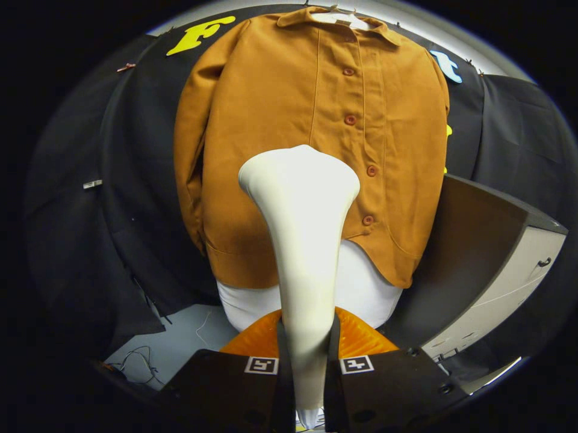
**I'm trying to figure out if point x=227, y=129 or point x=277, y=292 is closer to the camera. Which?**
Point x=227, y=129 is closer to the camera.

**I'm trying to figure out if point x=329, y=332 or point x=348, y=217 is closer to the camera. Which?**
Point x=329, y=332 is closer to the camera.

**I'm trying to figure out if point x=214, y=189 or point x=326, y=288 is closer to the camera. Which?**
Point x=326, y=288 is closer to the camera.

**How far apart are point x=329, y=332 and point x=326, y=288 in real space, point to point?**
Looks like 0.034 meters.

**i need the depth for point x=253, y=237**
Approximately 0.264 meters.

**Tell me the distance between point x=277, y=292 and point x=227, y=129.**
Around 0.286 meters.

